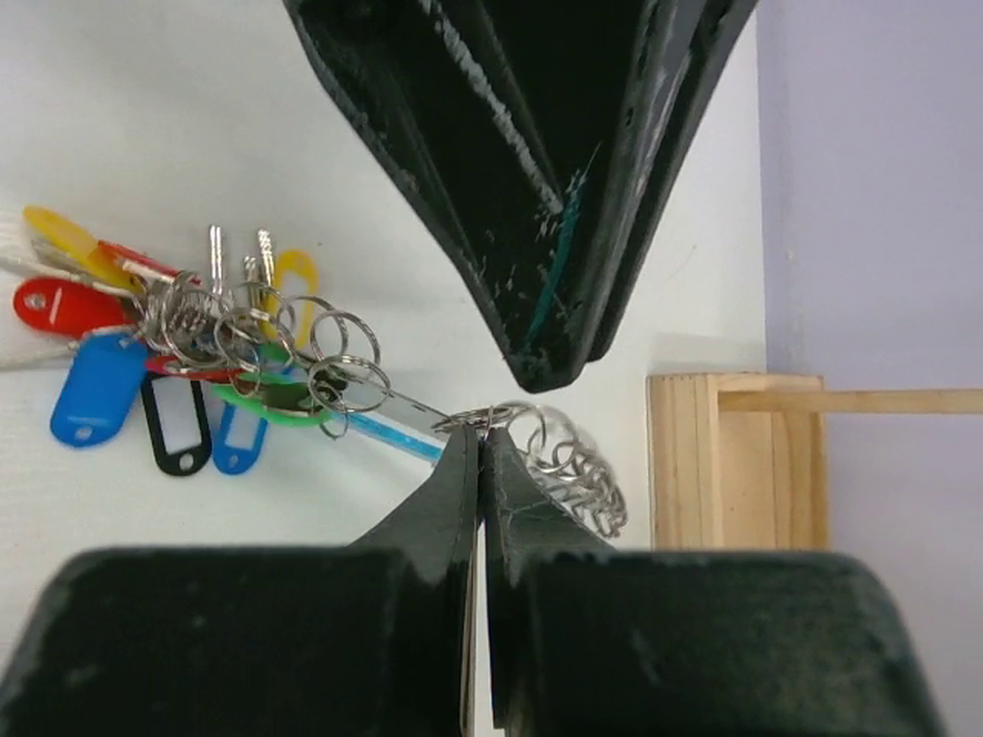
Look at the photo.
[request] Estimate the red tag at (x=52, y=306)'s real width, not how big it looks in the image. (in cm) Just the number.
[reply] 1.8
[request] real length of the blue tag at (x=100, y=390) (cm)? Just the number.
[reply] 4.3
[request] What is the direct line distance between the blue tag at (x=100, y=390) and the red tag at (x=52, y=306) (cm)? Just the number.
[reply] 3.3
